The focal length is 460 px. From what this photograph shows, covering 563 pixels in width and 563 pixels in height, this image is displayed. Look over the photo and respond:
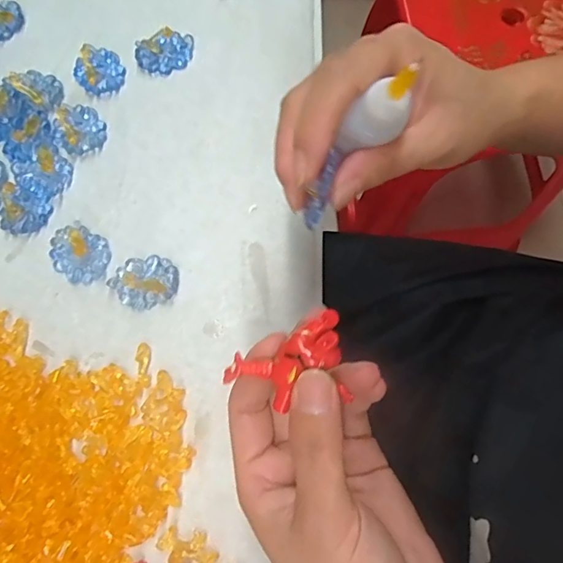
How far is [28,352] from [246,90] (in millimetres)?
208

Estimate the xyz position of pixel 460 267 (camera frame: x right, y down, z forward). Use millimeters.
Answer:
(149, -11, 380)

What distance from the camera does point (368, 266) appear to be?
1.278ft

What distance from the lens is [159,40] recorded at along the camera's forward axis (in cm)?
30.4

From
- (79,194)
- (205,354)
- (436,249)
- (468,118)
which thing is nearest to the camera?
(468,118)

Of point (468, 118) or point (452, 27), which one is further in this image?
point (452, 27)

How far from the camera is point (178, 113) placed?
29.7 cm

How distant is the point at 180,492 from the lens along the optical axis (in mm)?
233

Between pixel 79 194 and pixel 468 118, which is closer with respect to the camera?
pixel 468 118

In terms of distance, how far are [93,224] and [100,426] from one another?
117mm

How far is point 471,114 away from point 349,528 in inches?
6.75

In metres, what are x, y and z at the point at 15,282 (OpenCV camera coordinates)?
(-0.155, 0.001, 0.266)

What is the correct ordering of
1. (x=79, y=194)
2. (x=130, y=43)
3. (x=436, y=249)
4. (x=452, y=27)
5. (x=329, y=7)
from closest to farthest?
(x=79, y=194) < (x=130, y=43) < (x=436, y=249) < (x=452, y=27) < (x=329, y=7)

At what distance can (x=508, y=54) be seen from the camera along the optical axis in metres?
0.60

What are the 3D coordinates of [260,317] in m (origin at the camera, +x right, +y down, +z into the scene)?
(-0.012, 0.021, 0.258)

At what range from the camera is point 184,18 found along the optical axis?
1.029ft

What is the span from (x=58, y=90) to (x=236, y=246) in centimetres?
16.0

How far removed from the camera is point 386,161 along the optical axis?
0.612ft

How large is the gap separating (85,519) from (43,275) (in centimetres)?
13.5

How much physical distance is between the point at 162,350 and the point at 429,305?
0.685 feet

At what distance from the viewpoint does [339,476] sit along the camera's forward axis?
15.5 cm

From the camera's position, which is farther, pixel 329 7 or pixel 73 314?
pixel 329 7

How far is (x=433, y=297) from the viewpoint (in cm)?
35.8
